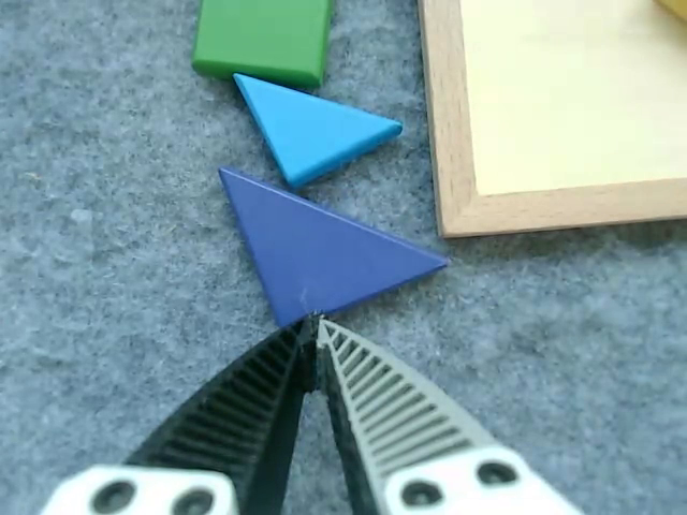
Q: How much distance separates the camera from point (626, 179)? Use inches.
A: 5.0 inches
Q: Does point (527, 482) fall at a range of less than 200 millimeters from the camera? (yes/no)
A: yes
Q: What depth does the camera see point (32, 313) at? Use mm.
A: 137 millimeters
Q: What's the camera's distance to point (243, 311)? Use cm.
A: 13.3 centimeters
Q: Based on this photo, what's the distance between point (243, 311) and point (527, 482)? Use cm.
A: 8.4 centimeters
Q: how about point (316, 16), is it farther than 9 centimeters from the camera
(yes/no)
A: yes
